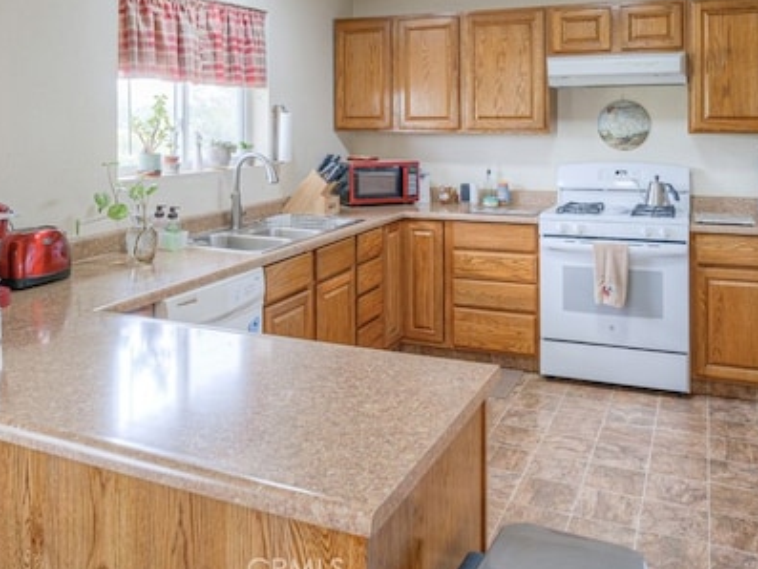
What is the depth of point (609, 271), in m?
3.689
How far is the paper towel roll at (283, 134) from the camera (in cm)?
409.8
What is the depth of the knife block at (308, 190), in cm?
409.8
